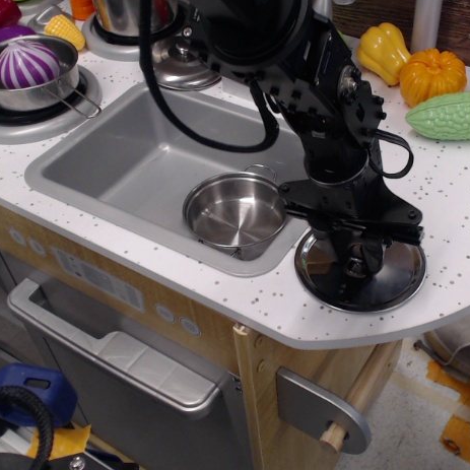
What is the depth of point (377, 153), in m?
0.409
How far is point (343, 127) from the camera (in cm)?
34.7
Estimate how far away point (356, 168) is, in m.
0.373
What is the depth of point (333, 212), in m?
0.414
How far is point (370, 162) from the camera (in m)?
0.399
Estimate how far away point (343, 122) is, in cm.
35.0
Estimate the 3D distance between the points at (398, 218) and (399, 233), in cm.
1.8
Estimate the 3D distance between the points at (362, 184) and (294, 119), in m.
0.066
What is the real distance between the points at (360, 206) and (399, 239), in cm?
4.0
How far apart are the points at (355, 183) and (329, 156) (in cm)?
2.9
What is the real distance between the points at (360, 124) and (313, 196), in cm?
9.2
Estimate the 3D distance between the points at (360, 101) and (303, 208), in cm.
12.6
